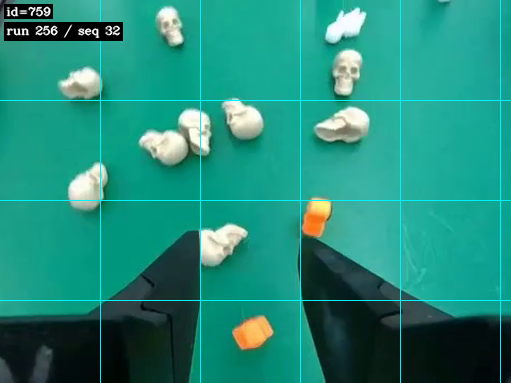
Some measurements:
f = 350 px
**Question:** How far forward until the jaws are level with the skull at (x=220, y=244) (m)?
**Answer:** 0.079

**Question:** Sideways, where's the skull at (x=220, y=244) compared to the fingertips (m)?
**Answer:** left 0.009

